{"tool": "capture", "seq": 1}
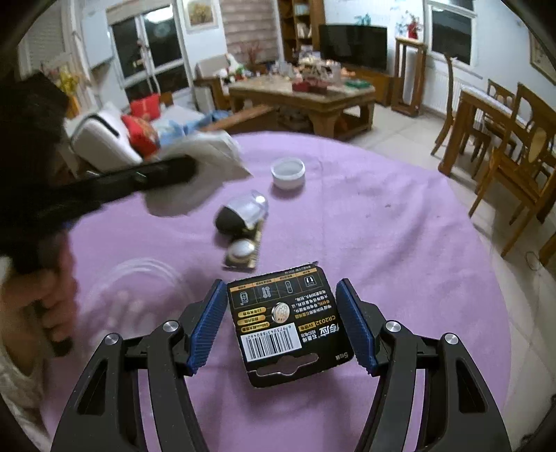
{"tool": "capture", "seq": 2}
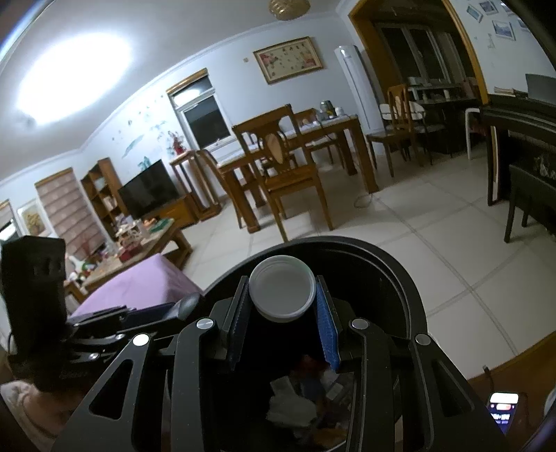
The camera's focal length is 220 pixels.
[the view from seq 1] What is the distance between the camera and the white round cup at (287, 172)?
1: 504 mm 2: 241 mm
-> 2
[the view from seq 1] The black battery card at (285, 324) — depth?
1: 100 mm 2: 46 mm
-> 1
